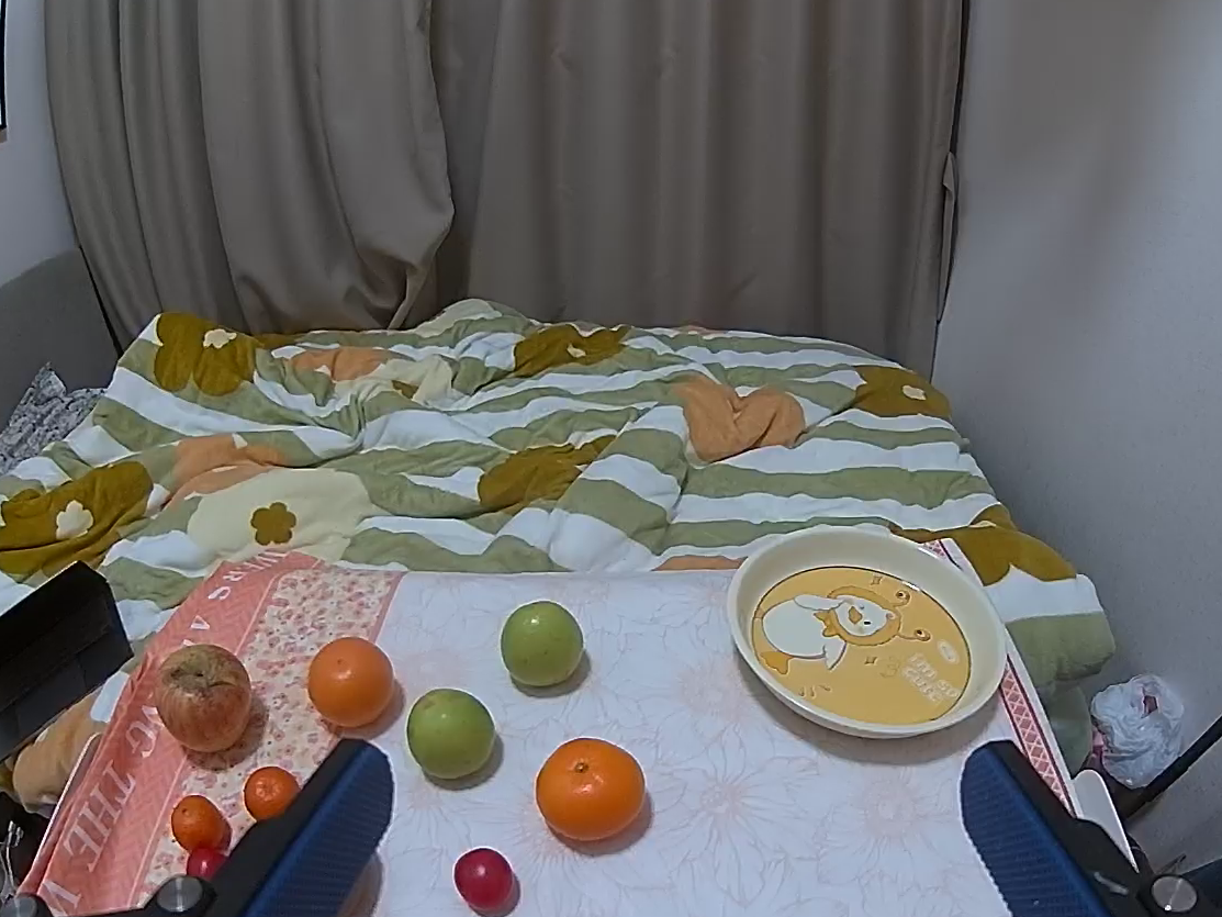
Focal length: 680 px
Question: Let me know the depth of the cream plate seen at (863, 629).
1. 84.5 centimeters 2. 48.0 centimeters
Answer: 2

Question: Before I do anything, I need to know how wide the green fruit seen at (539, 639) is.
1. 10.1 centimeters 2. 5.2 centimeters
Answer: 2

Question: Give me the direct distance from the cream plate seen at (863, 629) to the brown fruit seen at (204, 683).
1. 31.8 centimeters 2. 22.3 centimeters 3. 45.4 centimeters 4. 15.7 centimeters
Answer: 3

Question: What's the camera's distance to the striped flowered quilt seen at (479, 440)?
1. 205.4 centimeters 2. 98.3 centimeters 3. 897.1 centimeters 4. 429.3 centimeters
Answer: 2

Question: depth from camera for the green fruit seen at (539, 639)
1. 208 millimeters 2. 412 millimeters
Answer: 2

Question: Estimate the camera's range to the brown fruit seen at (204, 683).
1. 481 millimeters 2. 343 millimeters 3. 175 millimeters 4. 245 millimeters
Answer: 2

